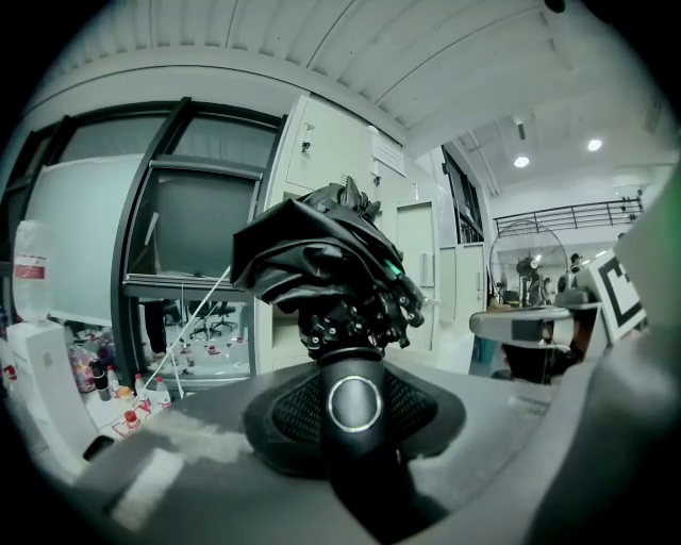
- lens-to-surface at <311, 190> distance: 17.0 inches
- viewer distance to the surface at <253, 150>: 39.6 inches
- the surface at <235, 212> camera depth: 36.6 inches
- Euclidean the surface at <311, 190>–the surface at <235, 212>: 32.3 inches
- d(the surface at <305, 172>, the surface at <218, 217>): 33.2 inches
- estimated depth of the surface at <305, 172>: 16.7 inches
